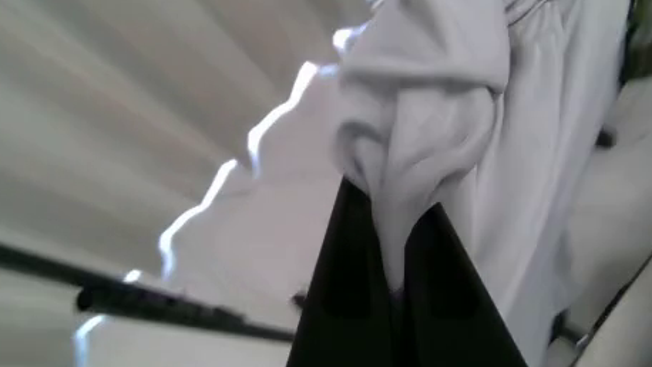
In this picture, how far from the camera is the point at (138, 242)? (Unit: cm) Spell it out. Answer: one hundred thirty-three centimetres
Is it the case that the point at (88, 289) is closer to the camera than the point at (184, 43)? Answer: yes
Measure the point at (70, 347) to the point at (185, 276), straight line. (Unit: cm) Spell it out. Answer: thirty-nine centimetres
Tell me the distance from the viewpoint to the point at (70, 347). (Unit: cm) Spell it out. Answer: one hundred thirty-five centimetres
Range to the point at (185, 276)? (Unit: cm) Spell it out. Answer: one hundred thirty-six centimetres
